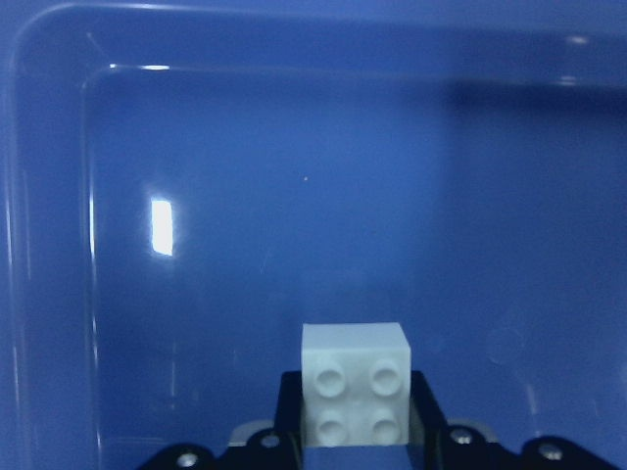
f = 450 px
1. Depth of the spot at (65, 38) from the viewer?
15.2 cm
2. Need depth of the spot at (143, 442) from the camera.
19.3 cm
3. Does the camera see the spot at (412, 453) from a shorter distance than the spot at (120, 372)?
yes
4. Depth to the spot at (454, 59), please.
17.1 cm
